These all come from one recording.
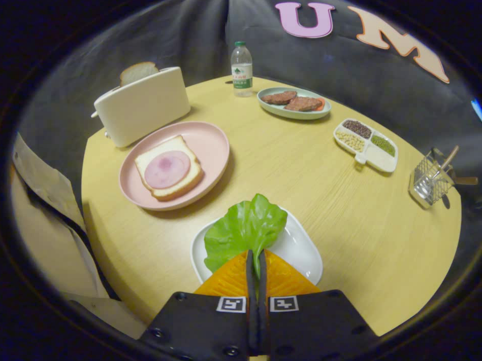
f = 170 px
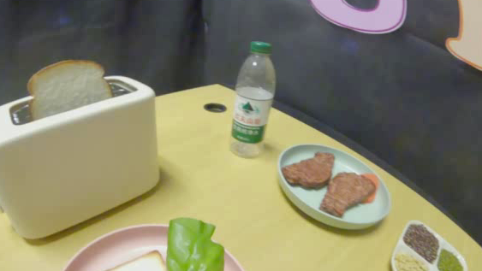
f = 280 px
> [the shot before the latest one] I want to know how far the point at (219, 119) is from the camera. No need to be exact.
Around 15 inches
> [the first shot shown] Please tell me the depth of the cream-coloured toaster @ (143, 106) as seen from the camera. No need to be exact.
Around 11 inches
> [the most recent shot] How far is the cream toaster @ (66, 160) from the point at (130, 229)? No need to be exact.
Around 4 inches
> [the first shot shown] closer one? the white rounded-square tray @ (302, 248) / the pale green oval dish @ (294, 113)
The white rounded-square tray
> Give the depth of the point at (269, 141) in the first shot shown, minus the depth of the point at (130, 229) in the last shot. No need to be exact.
2 inches
